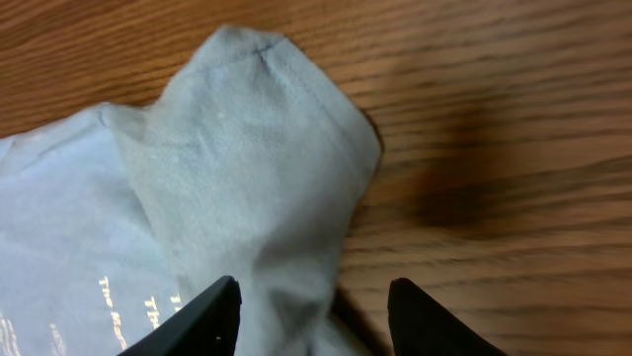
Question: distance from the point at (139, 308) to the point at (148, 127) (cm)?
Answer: 11.5 centimetres.

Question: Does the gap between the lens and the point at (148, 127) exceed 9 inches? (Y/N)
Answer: N.

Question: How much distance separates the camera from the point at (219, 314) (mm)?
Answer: 78 millimetres.

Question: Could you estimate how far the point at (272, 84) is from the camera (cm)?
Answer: 11.6 centimetres.

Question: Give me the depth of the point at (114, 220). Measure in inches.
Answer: 6.8 inches.

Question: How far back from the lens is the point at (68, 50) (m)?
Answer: 0.164 metres.

